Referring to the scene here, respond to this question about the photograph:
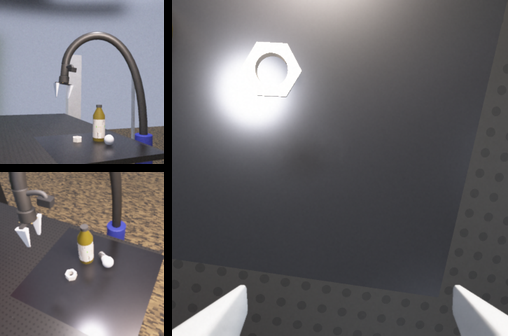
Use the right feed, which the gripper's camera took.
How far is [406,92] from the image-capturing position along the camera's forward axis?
13.06 inches

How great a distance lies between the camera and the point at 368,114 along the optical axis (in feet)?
1.085

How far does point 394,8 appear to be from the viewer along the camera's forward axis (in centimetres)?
32.1

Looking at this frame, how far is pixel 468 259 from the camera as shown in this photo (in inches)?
14.10

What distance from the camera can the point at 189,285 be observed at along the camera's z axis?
334mm

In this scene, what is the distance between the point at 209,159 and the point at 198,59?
0.259 ft

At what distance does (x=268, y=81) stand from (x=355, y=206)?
0.125 meters

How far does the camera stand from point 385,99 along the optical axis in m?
0.331

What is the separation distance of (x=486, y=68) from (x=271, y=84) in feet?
0.583

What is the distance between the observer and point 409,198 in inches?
13.56

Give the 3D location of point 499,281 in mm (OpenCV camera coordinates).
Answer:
(143, 101, 364)

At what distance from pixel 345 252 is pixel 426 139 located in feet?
0.386

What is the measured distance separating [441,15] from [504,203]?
0.168 metres

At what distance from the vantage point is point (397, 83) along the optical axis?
0.330 m

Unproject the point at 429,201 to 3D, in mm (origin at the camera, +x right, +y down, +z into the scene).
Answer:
(76, 28, 347)

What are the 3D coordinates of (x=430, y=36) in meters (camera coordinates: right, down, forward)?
(0.073, -0.107, 0.327)

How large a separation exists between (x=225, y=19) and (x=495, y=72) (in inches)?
8.73

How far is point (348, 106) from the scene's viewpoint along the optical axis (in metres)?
0.328
